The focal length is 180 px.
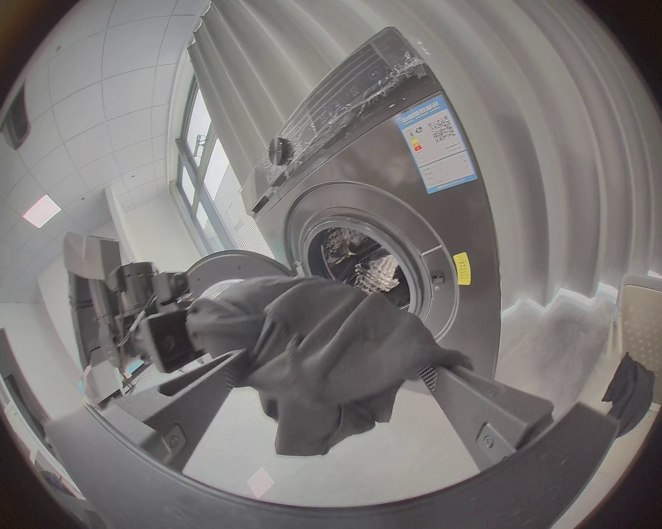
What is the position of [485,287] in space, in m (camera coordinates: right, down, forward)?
(0.231, 0.034, 0.216)

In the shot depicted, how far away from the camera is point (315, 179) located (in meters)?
0.32

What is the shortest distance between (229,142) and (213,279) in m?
1.07

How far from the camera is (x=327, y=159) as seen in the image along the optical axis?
27.6 centimetres

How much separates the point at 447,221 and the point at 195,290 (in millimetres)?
612

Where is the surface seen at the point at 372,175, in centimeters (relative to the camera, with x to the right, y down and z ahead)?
(6.2, -13.3, 24.7)

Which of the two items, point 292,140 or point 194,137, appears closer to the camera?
point 292,140

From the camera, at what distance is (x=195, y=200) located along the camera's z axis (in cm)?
264.3

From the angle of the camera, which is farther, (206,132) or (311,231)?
(206,132)

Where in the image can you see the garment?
[324, 345]

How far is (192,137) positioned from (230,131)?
1749 millimetres

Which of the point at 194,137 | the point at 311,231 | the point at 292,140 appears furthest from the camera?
the point at 194,137

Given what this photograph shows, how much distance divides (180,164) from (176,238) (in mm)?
1455

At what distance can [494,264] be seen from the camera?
194 millimetres

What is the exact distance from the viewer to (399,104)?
168mm

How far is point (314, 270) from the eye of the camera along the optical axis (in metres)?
0.51

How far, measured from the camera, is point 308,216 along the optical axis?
0.40m

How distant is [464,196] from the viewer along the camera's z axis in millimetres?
183
